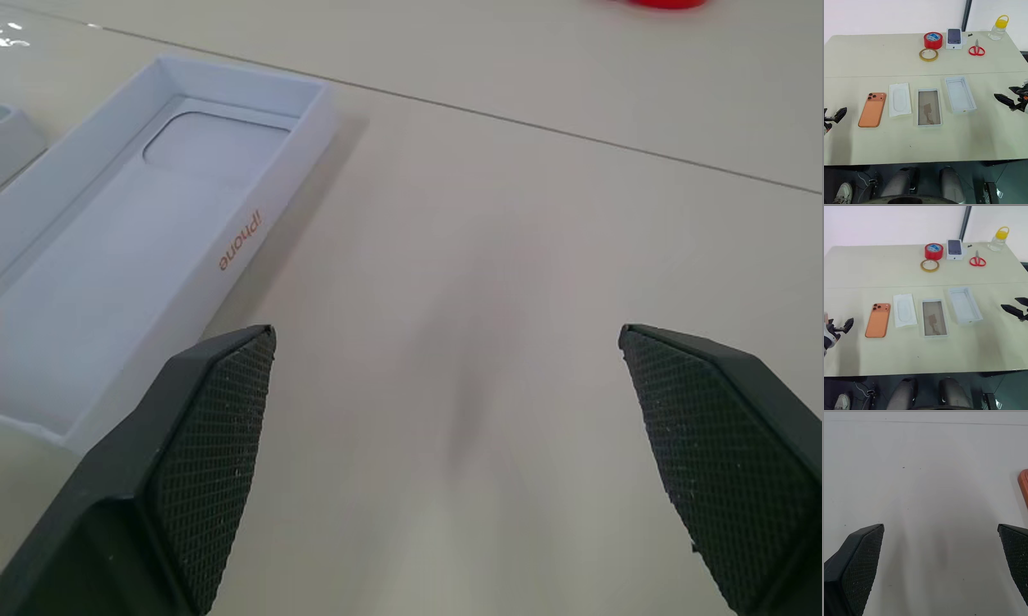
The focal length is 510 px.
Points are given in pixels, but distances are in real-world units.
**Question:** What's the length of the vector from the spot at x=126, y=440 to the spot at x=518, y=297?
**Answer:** around 156 mm

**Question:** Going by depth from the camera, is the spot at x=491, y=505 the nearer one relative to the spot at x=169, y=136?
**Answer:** yes

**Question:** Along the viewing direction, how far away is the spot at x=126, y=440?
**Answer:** around 61 mm

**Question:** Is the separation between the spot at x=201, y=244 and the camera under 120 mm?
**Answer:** no

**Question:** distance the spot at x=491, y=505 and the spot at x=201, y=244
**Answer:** around 160 mm

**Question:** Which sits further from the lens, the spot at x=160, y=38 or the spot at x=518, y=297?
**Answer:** the spot at x=160, y=38

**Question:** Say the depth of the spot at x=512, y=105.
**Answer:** around 266 mm

